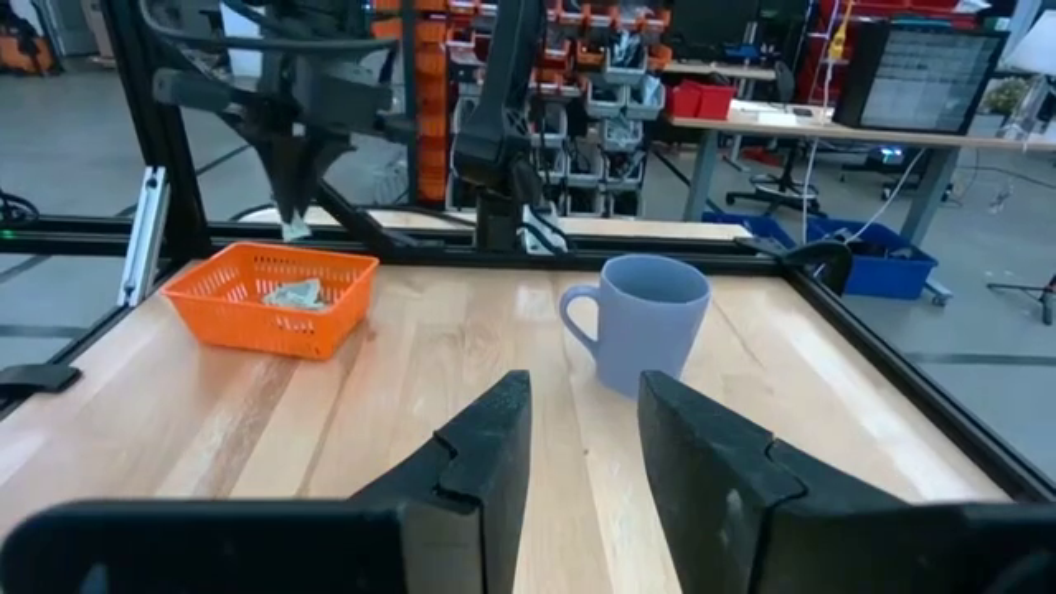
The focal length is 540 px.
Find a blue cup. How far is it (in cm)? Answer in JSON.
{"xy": [669, 315], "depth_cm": 40.1}
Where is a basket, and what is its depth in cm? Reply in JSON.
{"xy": [261, 273], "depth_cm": 53.4}
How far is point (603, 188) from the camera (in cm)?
223.4
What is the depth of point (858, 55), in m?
2.11
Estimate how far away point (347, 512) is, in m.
0.04
